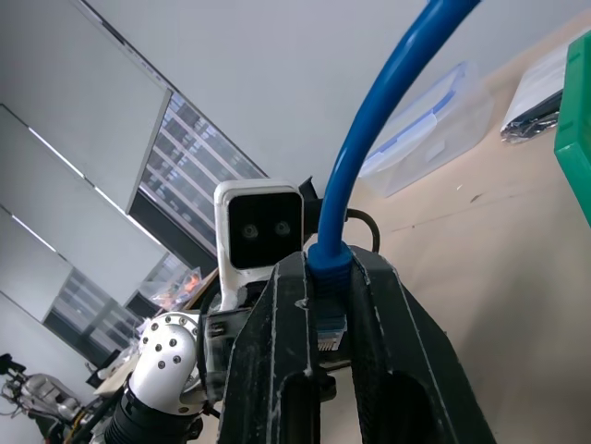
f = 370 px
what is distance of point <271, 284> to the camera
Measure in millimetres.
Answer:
78
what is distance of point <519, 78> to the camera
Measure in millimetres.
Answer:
444
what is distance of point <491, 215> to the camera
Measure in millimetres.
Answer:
293
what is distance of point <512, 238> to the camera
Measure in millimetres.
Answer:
250
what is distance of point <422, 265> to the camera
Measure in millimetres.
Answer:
320
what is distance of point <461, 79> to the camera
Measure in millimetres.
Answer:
413
